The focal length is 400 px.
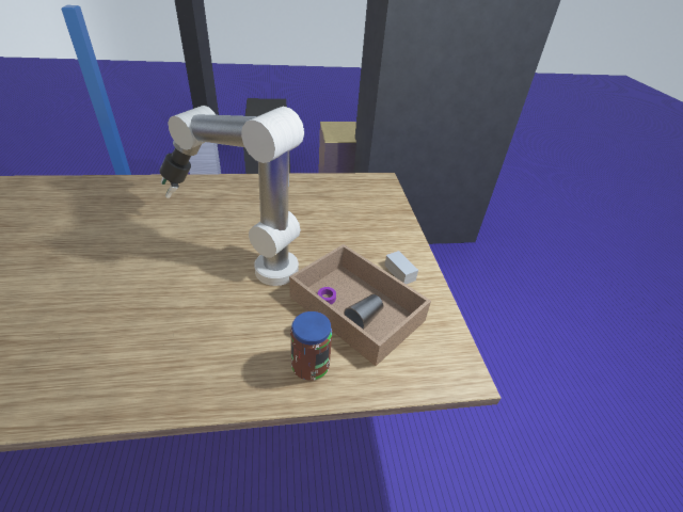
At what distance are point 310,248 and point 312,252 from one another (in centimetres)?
2.1

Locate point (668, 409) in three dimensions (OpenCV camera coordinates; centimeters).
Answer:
(128.8, 60.3, 159.2)

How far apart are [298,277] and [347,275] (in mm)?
166

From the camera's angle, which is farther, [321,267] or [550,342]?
[550,342]

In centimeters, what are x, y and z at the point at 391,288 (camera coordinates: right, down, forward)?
(13.1, 8.6, 107.1)

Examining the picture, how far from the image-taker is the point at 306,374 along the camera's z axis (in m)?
0.871

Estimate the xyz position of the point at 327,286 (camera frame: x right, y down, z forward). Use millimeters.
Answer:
(-40, 84, 1114)

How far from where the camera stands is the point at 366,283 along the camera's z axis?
1134 mm

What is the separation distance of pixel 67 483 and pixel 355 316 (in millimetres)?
1071

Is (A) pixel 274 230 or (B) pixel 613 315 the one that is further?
(B) pixel 613 315

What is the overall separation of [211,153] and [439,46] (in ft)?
3.718

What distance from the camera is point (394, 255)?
1175 mm

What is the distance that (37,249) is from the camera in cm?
115.9

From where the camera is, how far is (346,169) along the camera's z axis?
2.314 m

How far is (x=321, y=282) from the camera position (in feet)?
3.692

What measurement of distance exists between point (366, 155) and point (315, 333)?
52.64 inches

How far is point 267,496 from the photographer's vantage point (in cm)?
126.4

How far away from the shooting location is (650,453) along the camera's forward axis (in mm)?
1448

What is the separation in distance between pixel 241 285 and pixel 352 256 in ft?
1.030

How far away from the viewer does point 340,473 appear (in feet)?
4.367

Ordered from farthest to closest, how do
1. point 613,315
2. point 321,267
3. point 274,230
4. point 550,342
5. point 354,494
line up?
point 613,315 → point 550,342 → point 354,494 → point 321,267 → point 274,230

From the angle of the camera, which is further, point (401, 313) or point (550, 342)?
point (550, 342)

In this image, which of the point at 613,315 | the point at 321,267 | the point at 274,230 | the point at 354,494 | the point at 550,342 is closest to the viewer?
the point at 274,230
